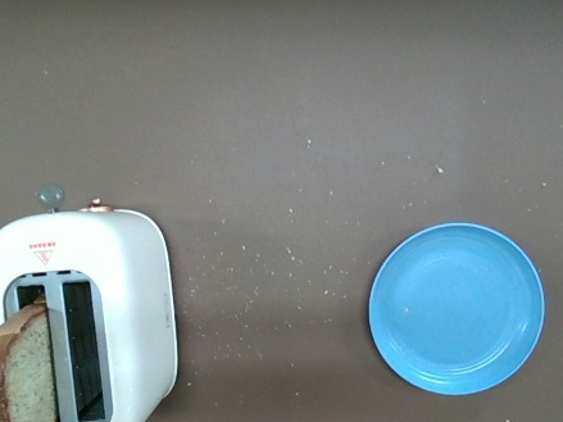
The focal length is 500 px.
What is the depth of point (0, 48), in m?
0.580
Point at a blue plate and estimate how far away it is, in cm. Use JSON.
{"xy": [458, 308], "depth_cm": 57.9}
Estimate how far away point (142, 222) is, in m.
0.542
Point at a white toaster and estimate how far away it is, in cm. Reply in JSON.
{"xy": [137, 311], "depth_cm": 45.6}
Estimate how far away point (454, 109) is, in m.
0.571
